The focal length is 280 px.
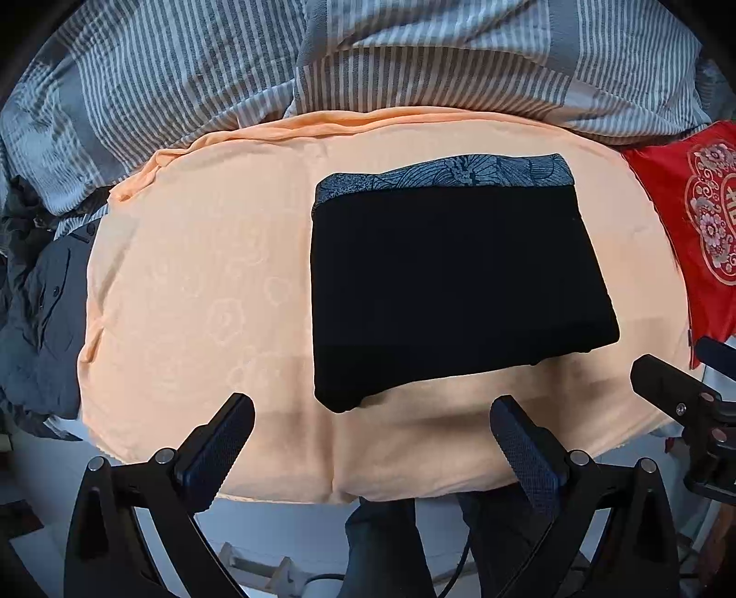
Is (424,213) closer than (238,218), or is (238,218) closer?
(424,213)

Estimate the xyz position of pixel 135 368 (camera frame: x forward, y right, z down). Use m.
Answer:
(0.298, -0.321, 0.079)

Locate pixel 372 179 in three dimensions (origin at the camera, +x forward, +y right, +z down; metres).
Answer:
(0.261, 0.008, -0.132)

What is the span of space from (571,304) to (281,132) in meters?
0.436

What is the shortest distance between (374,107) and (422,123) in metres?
0.077

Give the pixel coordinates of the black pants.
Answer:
(456,284)

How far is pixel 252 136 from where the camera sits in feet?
1.169

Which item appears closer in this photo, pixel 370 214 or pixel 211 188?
pixel 370 214

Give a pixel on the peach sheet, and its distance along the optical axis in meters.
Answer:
(198, 294), 0.323 meters

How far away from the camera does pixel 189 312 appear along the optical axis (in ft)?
1.039

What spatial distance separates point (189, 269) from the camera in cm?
33.2

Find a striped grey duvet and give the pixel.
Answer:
[368,59]

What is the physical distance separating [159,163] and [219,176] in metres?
0.165

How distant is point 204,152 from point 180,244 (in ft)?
0.559

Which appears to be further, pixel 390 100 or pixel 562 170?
pixel 390 100

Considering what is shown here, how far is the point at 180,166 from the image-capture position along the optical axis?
1.227 ft

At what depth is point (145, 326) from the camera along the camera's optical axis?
31.2 cm

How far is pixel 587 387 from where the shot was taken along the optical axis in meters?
0.239

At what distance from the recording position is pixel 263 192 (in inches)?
14.02

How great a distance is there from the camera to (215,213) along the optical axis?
35.1 cm
